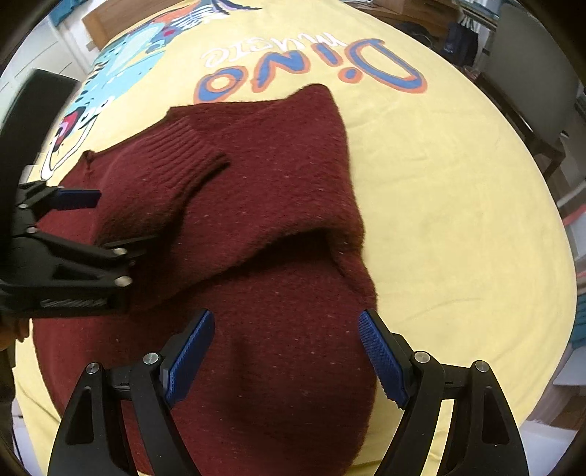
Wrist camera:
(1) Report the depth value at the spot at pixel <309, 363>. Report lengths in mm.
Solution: 142 mm
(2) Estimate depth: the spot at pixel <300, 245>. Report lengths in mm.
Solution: 165 mm
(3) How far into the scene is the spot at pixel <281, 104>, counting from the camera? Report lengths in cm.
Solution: 18.3 cm
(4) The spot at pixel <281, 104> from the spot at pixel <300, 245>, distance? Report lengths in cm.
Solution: 13.7 cm
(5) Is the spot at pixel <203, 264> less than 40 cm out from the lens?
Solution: yes
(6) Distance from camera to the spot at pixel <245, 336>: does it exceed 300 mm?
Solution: no
